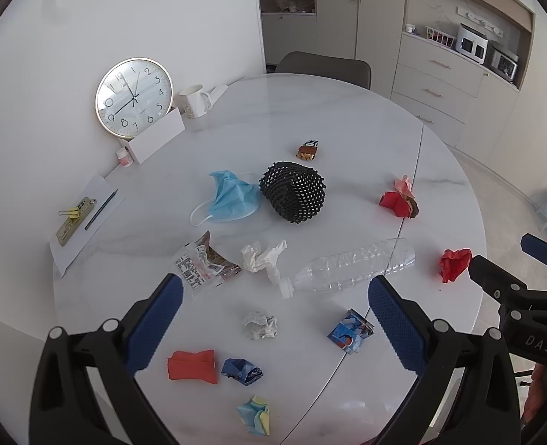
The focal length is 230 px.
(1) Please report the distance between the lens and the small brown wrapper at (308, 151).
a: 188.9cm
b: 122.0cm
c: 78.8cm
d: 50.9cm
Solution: d: 50.9cm
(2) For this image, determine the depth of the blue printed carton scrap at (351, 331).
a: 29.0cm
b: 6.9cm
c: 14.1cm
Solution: a: 29.0cm
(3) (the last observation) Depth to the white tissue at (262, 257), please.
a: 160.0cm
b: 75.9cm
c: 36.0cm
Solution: c: 36.0cm
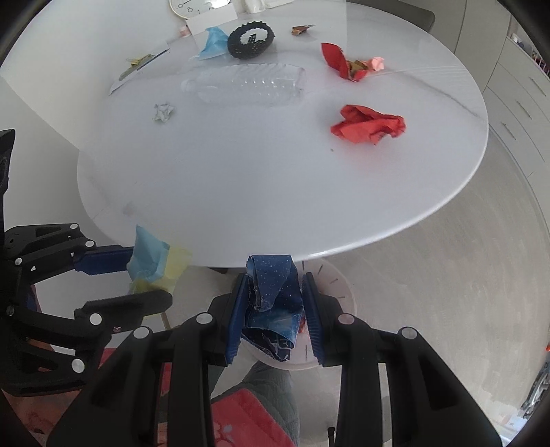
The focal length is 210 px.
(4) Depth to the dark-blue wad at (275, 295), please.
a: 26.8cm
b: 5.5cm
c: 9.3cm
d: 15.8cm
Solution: c: 9.3cm
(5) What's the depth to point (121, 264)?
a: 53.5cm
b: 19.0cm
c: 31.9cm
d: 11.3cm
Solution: d: 11.3cm
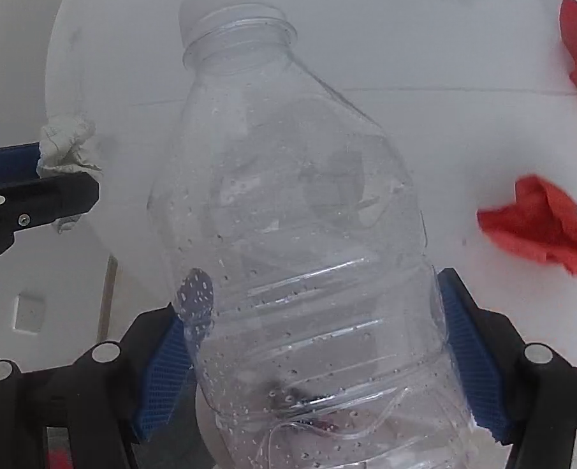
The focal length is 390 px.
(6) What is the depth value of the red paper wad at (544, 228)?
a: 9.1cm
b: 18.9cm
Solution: b: 18.9cm
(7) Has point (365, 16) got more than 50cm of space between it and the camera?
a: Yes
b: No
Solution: b: No
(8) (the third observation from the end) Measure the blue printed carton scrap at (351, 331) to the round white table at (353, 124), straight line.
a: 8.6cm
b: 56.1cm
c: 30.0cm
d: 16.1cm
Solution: b: 56.1cm
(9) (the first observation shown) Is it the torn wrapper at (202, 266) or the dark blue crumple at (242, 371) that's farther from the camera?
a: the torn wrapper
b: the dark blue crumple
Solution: a: the torn wrapper
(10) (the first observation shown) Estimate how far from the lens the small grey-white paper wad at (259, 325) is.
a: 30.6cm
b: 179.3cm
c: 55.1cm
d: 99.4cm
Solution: a: 30.6cm
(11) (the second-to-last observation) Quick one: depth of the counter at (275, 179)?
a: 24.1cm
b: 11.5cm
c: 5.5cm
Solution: a: 24.1cm
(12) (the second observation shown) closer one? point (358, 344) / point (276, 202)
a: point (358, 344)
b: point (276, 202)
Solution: a: point (358, 344)
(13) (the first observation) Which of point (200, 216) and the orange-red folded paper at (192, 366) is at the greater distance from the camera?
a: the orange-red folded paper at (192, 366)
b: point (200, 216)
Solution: b: point (200, 216)
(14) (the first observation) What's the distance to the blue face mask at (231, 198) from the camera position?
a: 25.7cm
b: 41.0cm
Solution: b: 41.0cm
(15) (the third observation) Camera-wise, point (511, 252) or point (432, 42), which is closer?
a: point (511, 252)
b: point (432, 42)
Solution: a: point (511, 252)
